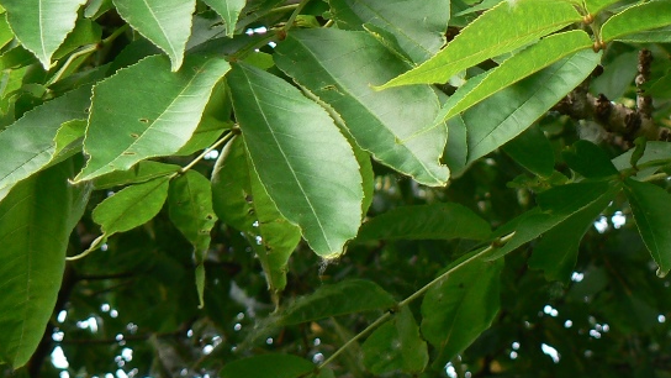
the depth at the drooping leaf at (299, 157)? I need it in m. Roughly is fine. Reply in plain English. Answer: I'd estimate 0.72m.
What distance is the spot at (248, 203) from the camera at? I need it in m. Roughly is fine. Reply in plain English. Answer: Somewhere near 0.92m.
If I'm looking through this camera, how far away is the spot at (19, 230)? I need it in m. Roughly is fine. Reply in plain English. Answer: Close to 0.82m.
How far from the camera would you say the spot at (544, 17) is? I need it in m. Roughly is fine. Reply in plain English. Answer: Maybe 0.72m.
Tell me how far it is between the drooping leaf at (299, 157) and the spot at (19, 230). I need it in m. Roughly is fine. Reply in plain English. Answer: It comes to 0.16m.
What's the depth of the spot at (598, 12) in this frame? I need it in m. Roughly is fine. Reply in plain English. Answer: Approximately 0.74m.
